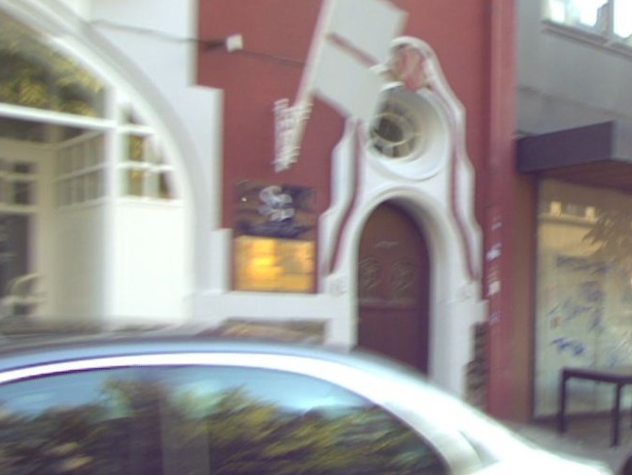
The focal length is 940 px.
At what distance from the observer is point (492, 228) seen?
375 inches

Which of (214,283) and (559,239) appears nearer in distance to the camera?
(214,283)

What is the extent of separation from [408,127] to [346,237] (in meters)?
1.55

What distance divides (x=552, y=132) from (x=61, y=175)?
485cm

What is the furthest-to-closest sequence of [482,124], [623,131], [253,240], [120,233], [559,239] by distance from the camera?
1. [559,239]
2. [482,124]
3. [623,131]
4. [253,240]
5. [120,233]

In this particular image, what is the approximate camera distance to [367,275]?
9.09m

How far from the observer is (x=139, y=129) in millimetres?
7569

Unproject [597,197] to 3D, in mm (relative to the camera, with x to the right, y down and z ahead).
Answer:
(3323, -460, 10907)

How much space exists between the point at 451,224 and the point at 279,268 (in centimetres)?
211

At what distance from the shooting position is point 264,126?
26.9 feet

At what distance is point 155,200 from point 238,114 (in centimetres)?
104

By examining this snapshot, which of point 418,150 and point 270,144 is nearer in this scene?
point 270,144

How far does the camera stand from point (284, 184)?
8.26m

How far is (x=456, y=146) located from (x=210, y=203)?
111 inches

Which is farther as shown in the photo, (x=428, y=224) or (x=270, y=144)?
(x=428, y=224)

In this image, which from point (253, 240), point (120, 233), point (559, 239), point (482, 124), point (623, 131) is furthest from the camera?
point (559, 239)

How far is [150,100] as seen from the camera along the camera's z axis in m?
7.67

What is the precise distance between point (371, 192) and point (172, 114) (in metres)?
2.04

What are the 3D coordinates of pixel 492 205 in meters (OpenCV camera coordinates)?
(1.81, -0.31, 9.53)

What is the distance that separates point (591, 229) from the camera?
1086 cm

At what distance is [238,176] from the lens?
315 inches

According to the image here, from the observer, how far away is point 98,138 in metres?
7.74

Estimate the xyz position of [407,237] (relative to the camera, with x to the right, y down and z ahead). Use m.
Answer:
(0.92, 0.00, 9.41)
